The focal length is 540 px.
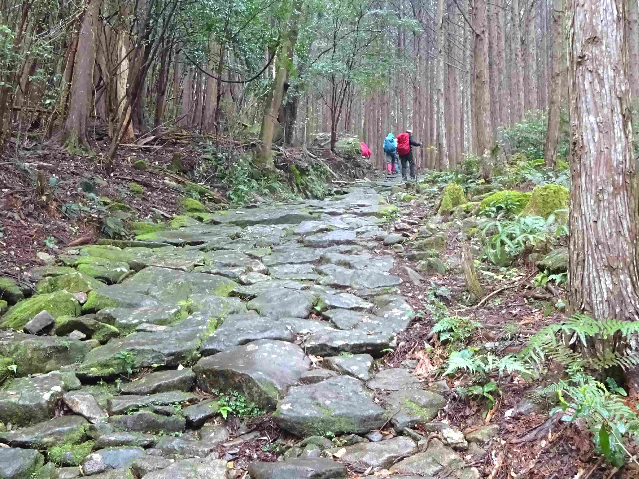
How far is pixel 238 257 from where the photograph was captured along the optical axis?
6891mm

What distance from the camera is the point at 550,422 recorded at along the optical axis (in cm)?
286

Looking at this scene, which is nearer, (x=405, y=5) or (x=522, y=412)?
(x=522, y=412)

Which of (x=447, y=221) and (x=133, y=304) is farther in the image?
(x=447, y=221)

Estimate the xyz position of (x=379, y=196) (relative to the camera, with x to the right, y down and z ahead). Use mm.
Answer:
(1438, -1053, 13216)

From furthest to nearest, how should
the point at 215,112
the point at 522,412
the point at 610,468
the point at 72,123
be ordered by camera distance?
the point at 215,112 > the point at 72,123 > the point at 522,412 > the point at 610,468

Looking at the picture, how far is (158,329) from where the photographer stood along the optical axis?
15.2 feet

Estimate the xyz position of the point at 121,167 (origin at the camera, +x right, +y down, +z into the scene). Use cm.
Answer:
(-391, -141, 1030)

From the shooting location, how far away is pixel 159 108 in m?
13.5

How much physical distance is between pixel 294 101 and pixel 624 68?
15.8 metres

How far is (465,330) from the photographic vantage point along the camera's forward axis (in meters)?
4.16

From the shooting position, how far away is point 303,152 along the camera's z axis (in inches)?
698

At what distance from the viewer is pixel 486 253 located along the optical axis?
19.6 feet

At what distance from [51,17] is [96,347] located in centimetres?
875

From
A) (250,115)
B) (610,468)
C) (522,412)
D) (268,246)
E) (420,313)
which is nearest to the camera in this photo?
(610,468)

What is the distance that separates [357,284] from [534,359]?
2.65 m

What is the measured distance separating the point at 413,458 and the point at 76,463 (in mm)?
1887

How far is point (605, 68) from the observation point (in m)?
3.15

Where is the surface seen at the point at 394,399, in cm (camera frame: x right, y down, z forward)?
(48, 104, 360)

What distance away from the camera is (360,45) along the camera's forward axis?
19.2 meters

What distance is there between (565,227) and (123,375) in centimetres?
419

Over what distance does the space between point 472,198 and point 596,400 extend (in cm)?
727

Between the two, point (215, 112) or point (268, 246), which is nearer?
point (268, 246)
